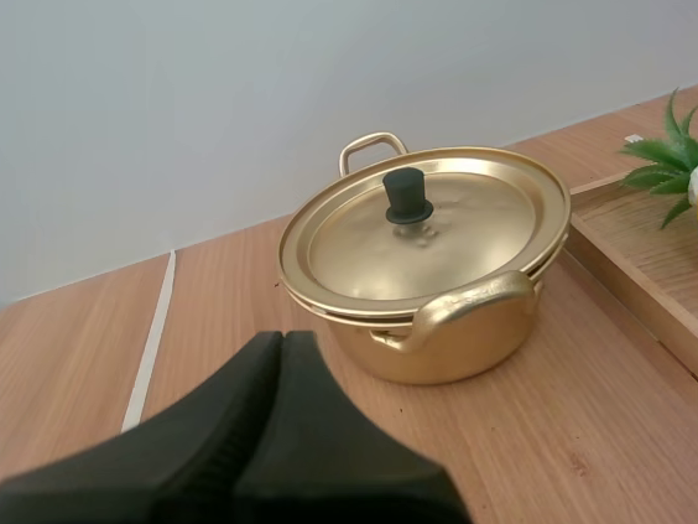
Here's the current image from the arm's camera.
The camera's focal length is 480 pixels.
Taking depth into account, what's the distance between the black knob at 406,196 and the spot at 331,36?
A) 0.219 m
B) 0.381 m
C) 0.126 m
A)
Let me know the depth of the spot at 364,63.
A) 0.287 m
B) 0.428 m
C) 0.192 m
B)
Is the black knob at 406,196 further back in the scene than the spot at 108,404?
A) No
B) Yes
A)
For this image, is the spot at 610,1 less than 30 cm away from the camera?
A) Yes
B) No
B)
